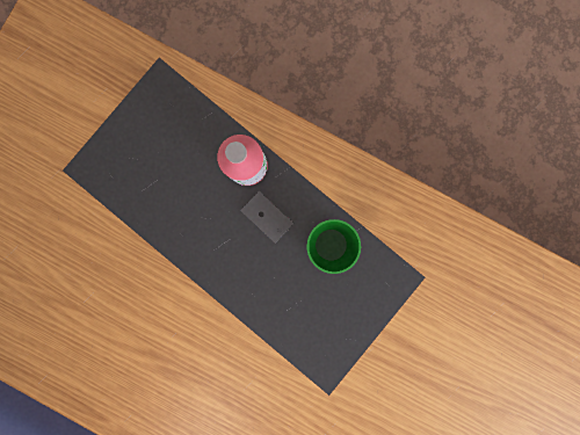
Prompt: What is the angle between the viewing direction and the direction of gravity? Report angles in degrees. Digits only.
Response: 2

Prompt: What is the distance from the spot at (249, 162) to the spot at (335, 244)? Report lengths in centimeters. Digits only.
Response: 23.9

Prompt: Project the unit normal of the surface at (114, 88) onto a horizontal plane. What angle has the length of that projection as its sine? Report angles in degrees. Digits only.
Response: 0

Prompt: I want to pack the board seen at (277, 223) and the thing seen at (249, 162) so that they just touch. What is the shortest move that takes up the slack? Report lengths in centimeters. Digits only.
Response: 1.3

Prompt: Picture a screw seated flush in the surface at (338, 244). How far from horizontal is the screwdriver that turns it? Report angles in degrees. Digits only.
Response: 89

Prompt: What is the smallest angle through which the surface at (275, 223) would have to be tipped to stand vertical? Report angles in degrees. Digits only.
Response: 88

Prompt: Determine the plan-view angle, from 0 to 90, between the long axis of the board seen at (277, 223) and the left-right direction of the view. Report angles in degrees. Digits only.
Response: 43

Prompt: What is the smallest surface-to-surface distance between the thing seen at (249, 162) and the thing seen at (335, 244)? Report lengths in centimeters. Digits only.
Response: 12.0

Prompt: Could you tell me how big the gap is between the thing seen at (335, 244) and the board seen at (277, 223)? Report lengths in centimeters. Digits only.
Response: 4.2

